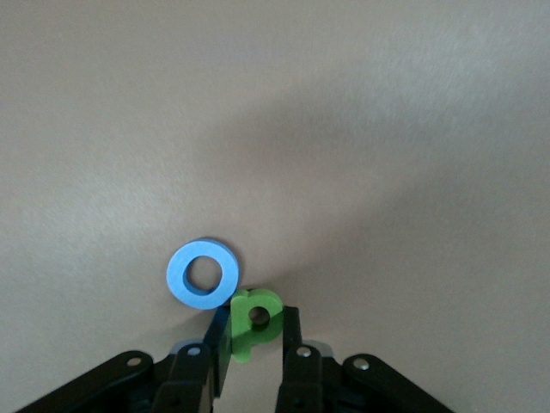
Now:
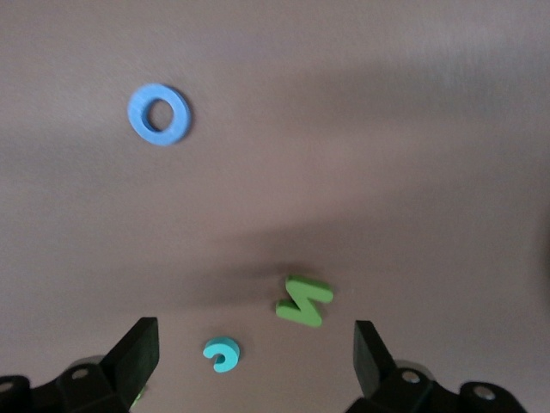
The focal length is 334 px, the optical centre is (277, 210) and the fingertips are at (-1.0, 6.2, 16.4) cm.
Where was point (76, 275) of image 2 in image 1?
out of view
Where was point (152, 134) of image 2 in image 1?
[201, 299]
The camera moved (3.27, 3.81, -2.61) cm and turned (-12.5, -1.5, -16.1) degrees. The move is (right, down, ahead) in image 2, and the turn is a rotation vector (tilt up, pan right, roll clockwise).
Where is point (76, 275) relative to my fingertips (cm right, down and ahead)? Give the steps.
In image 1: out of view, so can't triangulate
Depth by eye ≈ 22.3 cm
Right of the camera = (x − centre x) × depth ÷ focal length = (76 − 277) × 22.3 ÷ 334 = -13.4 cm
Down from the camera = (y − centre y) × depth ÷ focal length = (275 − 210) × 22.3 ÷ 334 = 4.3 cm
From the fingertips = (right, down, depth) − fingertips = (-13.4, 4.3, 22.3) − (-1.0, 6.2, 16.4) = (-12.4, -1.9, 5.9) cm
If I closed now, would that point be between the fingertips? no
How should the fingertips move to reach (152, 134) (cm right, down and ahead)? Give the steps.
In image 1: (201, 299)
Lens distortion: small
Without the rotation = (201, 299) rotated by (12.5, 1.5, 16.1) degrees = (201, 202)
Shift in y = 202 − 134 = 68 px
Pixels from centre = 202 − 210 = -8 px
Depth = (focal length × move down − pixels from centre × move ahead) ÷ shift = (334 × 3.81 − (-8) × (-2.61)) ÷ 68 = (1272.54 − 20.88) ÷ 68 = 1251.66 ÷ 68 = 18.4 cm
Right of the camera = (x − centre x) × depth ÷ focal length = (152 − 277) × 18.4 ÷ 334 = -6.9 cm
Down from the camera = (y − centre y) × depth ÷ focal length = (134 − 210) × 18.4 ÷ 334 = -4.2 cm
From the fingertips = (right, down, depth) − fingertips = (-6.9, -4.2, 18.4) − (-1.0, 6.2, 16.4) = (-5.9, -10.4, 2.0) cm
If I closed now, would that point be between the fingertips? no
